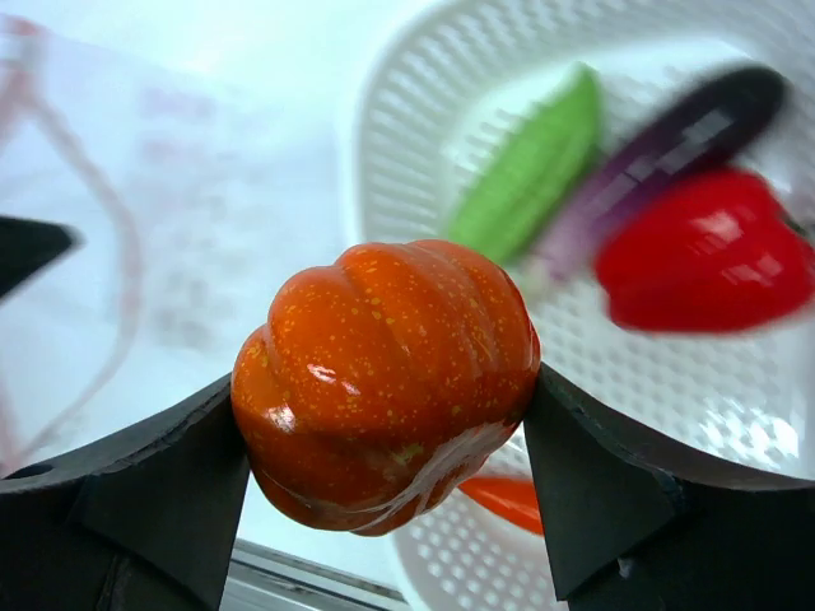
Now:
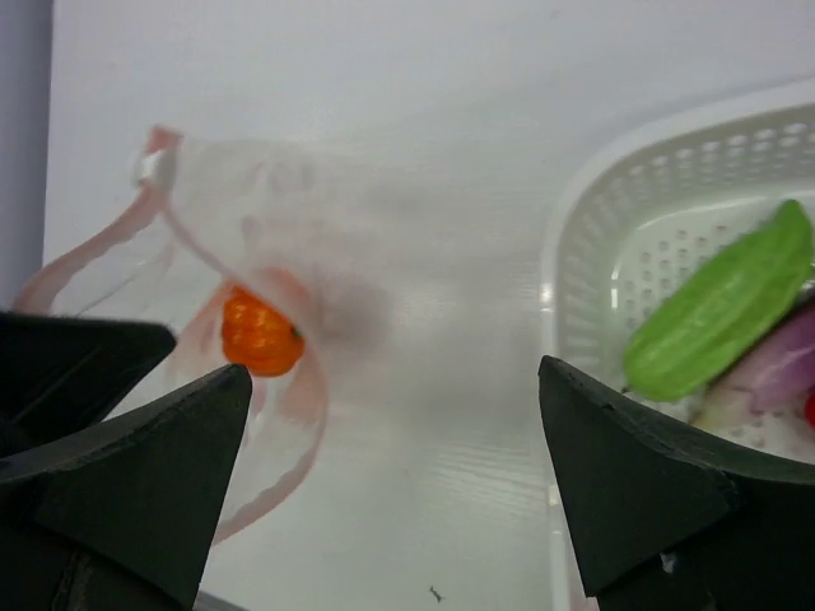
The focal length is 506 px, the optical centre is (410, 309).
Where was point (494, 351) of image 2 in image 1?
hidden
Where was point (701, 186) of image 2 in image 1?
[512, 60]
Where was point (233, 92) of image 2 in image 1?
out of view
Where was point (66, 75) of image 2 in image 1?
out of view
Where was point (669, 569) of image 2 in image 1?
on the gripper
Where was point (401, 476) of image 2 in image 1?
hidden
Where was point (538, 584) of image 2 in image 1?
hidden
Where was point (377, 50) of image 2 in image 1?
out of view
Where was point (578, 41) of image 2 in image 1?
out of view
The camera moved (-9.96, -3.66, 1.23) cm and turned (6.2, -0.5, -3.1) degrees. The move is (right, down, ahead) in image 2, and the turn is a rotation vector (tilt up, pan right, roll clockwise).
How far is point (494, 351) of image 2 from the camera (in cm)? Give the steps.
Same point in image 1: hidden, so can't triangulate
Depth ≈ 36.2 cm
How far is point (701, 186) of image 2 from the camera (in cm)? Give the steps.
Same point in image 1: (512, 60)
Lens distortion: small
Corrected for the turn = (512, 60) rotated by (-6.2, 0.5, 3.1) degrees = (523, 130)
Shift in x = 523 - 701 = -178 px
Pixels from centre = 523 - 410 = 113 px
Depth = (focal length · move right - pixels from centre · move ahead) / shift = (506 · (-9.96) - 113 · 1.23) / (-178) = (-5039.76 - 138.99) / (-178) = -5178.75 / (-178) = 29.1 cm
